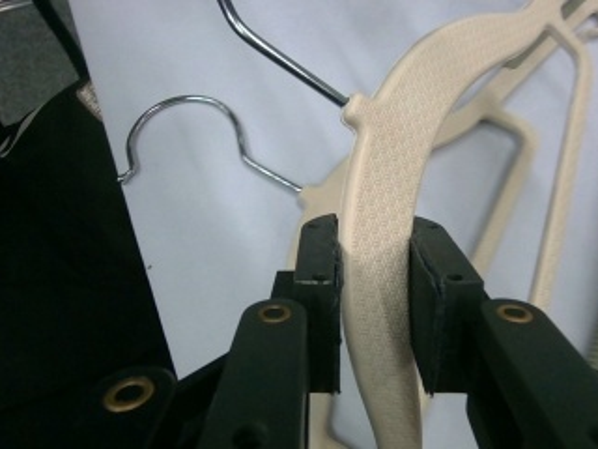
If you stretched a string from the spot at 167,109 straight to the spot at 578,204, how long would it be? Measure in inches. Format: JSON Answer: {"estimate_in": 7.0}
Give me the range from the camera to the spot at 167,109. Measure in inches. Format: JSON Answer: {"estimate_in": 7.1}
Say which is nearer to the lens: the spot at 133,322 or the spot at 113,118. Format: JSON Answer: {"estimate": "spot at 113,118"}
